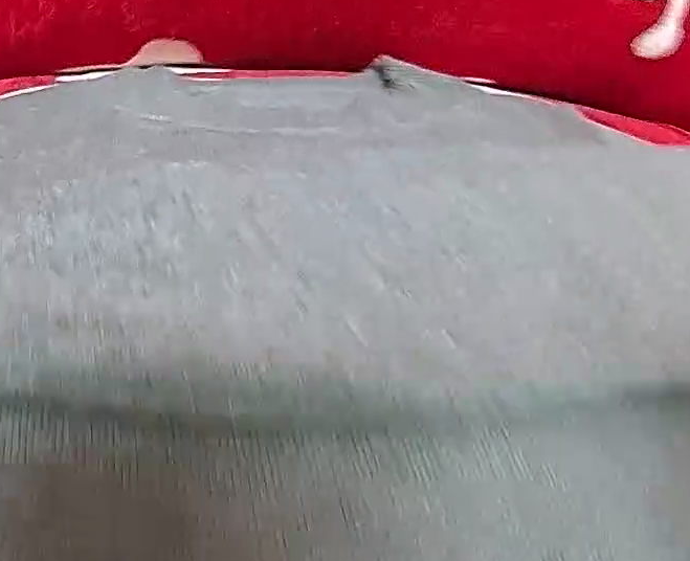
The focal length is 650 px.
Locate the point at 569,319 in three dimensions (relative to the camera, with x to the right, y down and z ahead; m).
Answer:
(0.067, 0.009, 0.185)

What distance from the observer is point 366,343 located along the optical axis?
0.528 ft

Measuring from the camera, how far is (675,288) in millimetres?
214

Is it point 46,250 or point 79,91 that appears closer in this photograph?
point 46,250

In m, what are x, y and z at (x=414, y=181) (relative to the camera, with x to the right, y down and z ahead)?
(0.025, -0.034, 0.223)

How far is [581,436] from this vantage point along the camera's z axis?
0.486 feet

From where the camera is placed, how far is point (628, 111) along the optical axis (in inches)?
16.87

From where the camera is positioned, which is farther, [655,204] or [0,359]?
[655,204]

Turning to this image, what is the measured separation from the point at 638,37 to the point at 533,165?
8.19 inches

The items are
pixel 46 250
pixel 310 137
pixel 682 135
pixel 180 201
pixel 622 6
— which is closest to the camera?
pixel 46 250

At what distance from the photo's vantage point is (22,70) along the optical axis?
0.326 m

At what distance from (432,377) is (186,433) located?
62 millimetres

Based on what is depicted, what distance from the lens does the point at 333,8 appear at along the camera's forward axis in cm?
33.8

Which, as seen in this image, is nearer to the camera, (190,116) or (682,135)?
(190,116)

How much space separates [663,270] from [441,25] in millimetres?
202

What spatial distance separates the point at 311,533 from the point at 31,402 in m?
0.066

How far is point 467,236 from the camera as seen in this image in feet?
0.677

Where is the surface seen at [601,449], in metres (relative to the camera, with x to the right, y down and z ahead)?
(0.064, 0.037, 0.146)

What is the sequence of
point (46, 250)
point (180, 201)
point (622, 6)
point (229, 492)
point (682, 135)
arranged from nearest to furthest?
point (229, 492) → point (46, 250) → point (180, 201) → point (622, 6) → point (682, 135)

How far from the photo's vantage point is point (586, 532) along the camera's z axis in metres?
0.128

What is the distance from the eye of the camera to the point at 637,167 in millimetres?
290

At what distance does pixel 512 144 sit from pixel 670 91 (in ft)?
0.737

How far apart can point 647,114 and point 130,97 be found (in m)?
0.358
